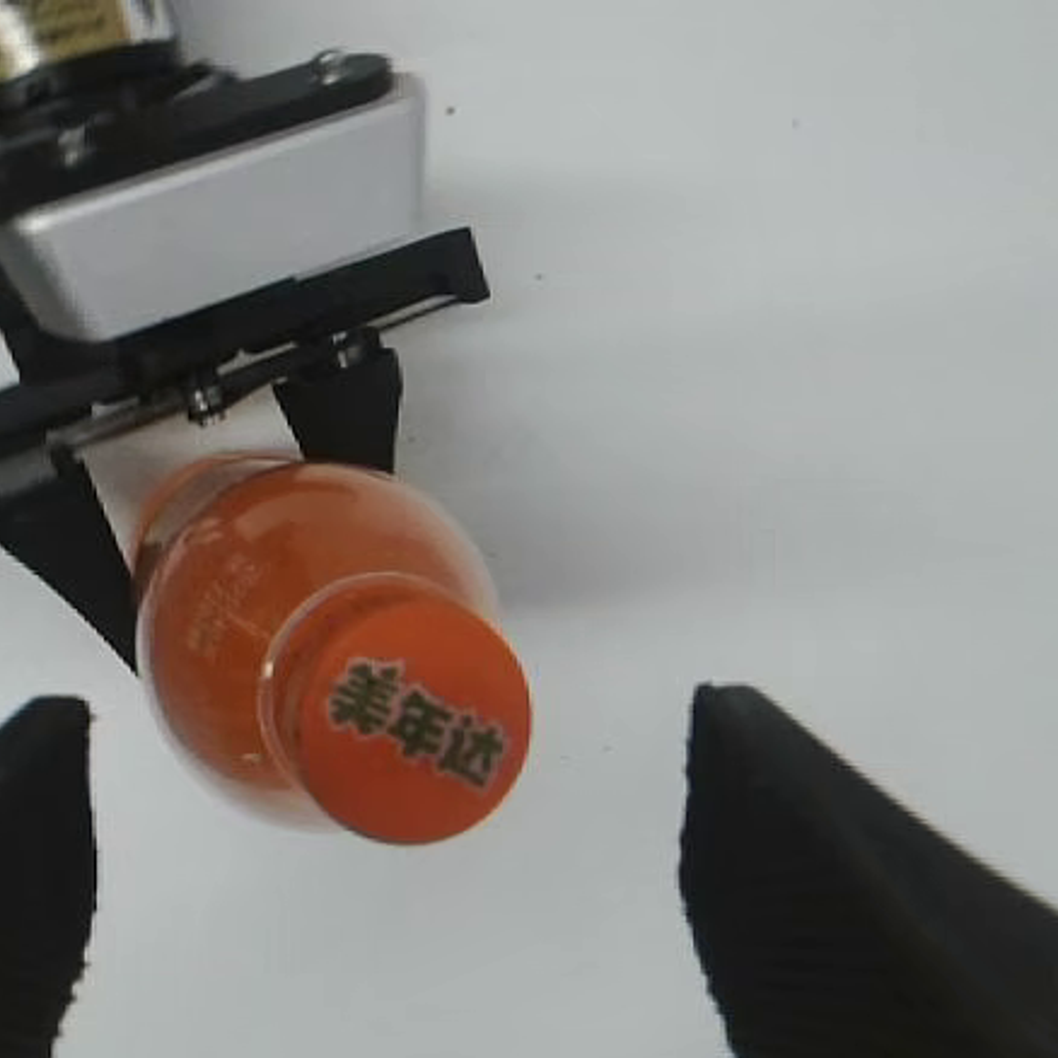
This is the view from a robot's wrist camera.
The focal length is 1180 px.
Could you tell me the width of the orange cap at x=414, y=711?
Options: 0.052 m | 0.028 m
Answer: 0.028 m
